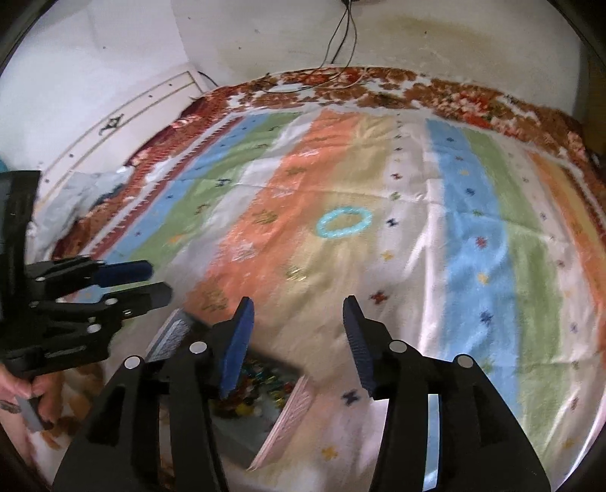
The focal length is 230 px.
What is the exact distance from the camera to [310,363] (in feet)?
0.69

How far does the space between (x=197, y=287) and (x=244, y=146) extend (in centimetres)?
41.4

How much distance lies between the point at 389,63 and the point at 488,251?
919 millimetres

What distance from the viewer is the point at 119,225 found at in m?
0.44

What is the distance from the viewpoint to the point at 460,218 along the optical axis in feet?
0.96

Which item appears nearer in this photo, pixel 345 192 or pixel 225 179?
pixel 345 192

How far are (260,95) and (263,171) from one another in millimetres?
636

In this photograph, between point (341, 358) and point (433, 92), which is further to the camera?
point (433, 92)

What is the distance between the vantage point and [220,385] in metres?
0.06

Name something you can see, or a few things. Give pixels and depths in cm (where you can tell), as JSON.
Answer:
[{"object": "white panel", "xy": [114, 125]}, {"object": "multicoloured bead bracelet", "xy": [261, 382]}, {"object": "turquoise bracelet", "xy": [344, 224]}, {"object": "tray", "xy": [292, 409], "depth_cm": 13.1}]

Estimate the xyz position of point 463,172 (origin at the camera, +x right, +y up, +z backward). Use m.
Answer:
(0.315, 0.147, -0.357)

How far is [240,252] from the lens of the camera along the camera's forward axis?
323mm

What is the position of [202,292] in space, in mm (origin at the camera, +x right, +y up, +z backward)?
(-132, -59, -285)

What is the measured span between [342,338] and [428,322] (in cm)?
9.5

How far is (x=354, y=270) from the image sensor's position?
0.28 meters

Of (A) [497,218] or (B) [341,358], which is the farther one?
(A) [497,218]

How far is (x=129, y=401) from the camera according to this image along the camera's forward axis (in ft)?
0.14

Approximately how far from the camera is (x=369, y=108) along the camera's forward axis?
0.60 meters
